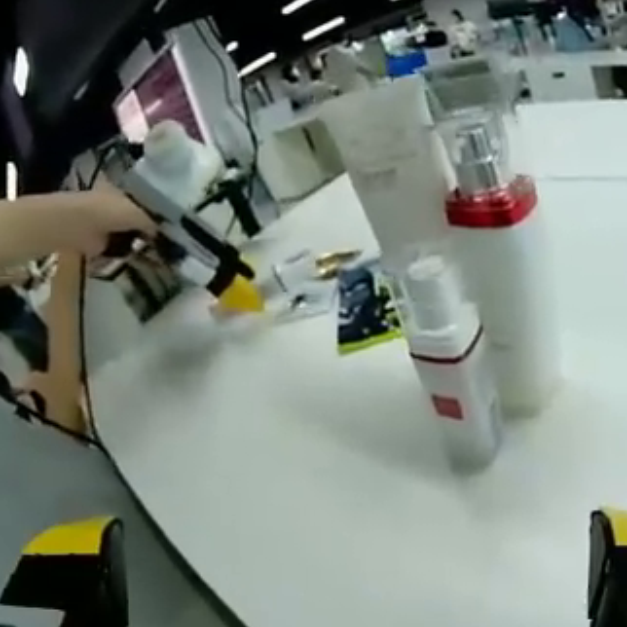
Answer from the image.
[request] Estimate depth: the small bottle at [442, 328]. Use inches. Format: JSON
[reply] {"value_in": 6.5}
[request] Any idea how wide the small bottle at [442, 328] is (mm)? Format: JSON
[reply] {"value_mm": 31}
